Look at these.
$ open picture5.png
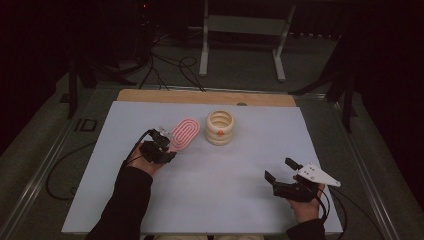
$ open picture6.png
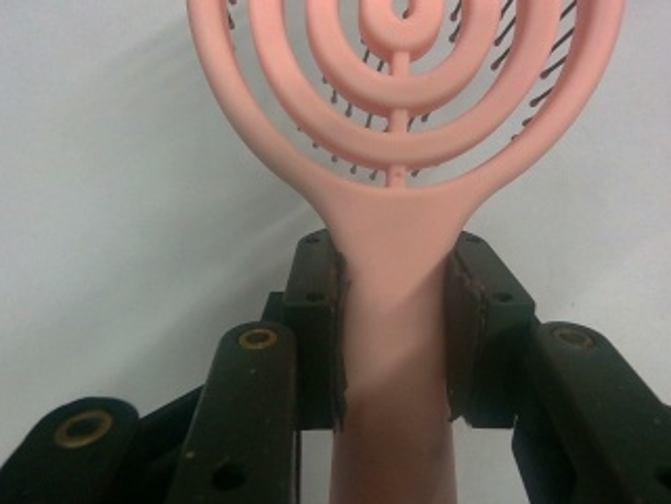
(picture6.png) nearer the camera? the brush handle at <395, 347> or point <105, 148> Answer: The brush handle at <395, 347>.
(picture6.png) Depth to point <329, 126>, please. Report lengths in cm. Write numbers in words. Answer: Seven centimetres.
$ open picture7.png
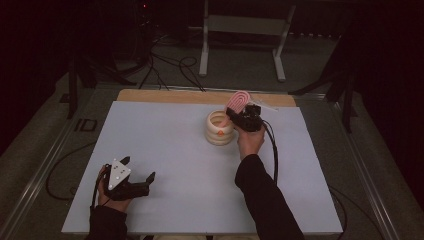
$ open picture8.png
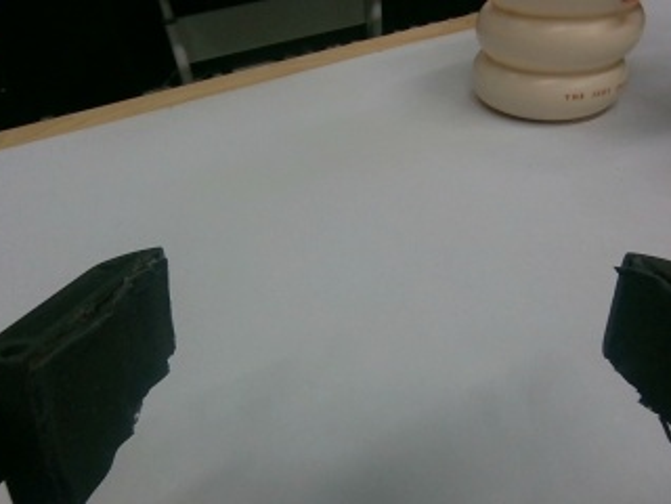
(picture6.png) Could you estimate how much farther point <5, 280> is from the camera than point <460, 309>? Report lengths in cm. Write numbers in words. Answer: Nine centimetres.
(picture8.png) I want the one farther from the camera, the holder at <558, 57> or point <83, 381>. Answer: The holder at <558, 57>.
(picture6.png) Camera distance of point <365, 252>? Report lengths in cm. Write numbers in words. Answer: Eight centimetres.
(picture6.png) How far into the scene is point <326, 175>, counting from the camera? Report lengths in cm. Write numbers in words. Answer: Seven centimetres.
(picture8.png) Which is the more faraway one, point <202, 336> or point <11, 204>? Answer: Point <11, 204>.
